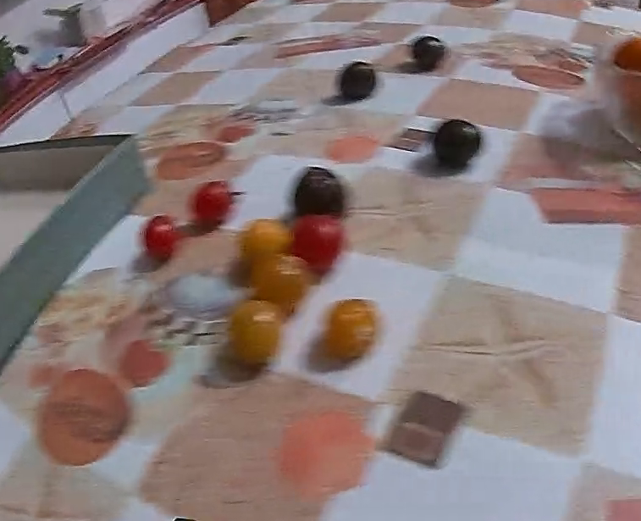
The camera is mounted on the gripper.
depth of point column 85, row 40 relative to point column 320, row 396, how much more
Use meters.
Approx. 1.721 metres

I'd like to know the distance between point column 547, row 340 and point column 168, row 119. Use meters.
Approx. 0.321 metres

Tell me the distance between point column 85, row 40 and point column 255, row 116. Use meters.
Approx. 2.015 metres

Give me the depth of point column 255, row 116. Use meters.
Approx. 0.343 metres

